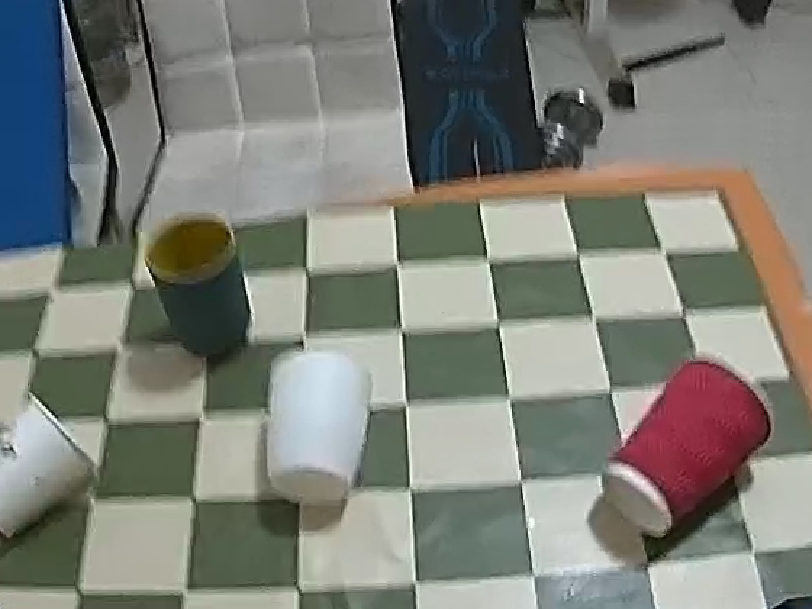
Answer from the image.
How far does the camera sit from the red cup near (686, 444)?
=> ~0.555 meters
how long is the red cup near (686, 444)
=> ~0.126 meters
